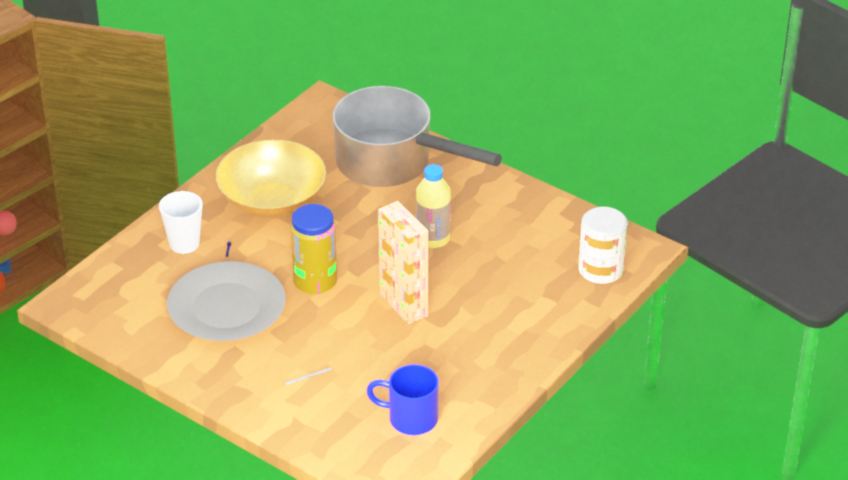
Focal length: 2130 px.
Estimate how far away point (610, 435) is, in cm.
455.2
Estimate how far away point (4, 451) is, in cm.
451.4
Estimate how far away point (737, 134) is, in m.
5.351
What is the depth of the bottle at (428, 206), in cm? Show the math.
True size ≈ 5.5 cm
Opposite edges: (416, 206), (449, 206)
Apparent size = 449 − 416 = 33 px
Distance = focal length × true size / apparent size = 2130 × 5.5 / 33 = 355.0 cm
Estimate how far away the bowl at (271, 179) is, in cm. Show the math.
True size ≈ 18.6 cm
Opposite edges: (216, 179), (324, 179)
Apparent size = 324 − 216 = 108 px
Distance = focal length × true size / apparent size = 2130 × 18.6 / 108 = 366.8 cm
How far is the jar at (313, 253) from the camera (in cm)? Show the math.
True size ≈ 15.0 cm
Opposite edges: (312, 204), (315, 293)
Apparent size = √((315 − 312)² + (293 − 204)²) = 89 px
Distance = focal length × true size / apparent size = 2130 × 15.0 / 89 = 359.0 cm
